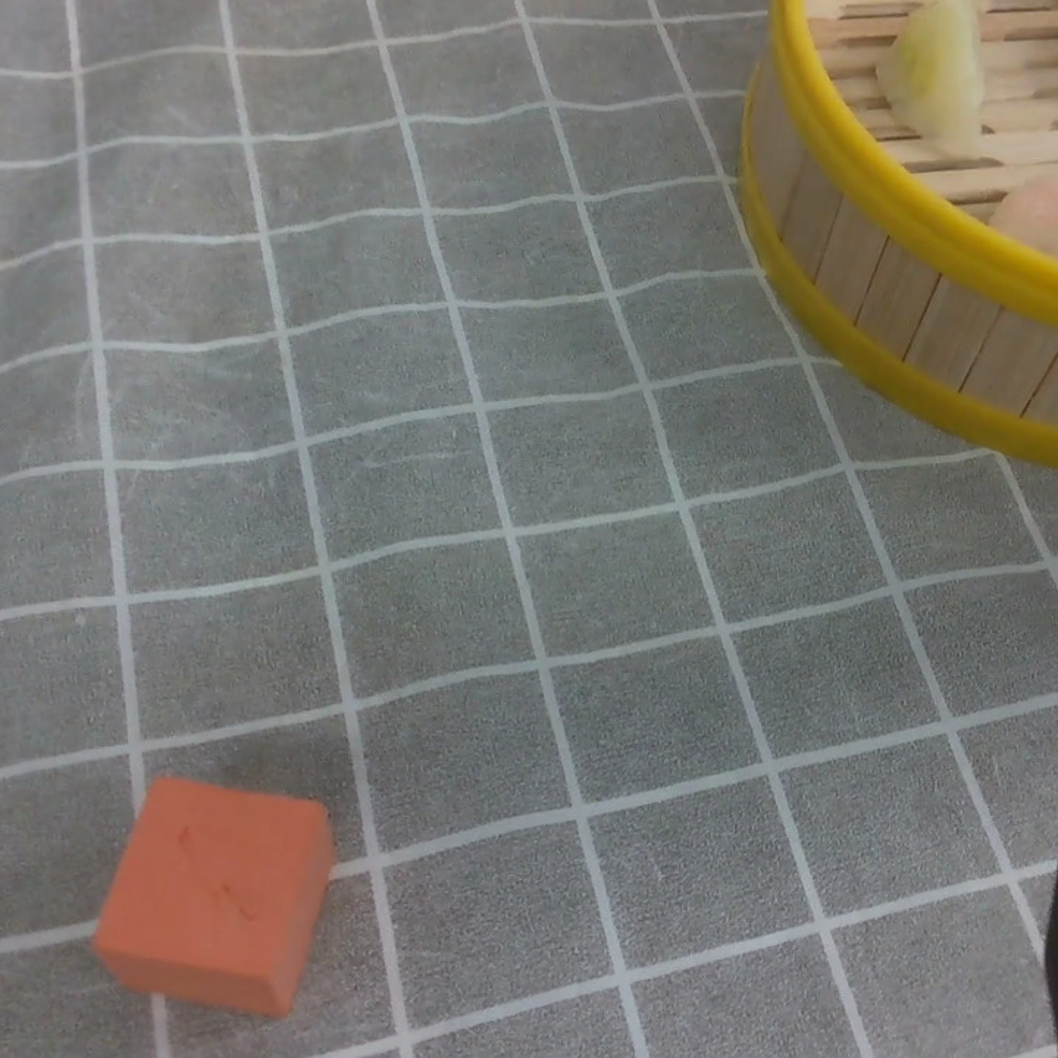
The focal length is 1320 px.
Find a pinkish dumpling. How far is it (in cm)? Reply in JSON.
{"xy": [1055, 215], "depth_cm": 38.0}
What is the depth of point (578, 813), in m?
0.312
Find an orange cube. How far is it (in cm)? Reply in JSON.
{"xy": [219, 883], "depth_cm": 25.9}
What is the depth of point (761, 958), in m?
0.301
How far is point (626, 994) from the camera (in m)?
0.293
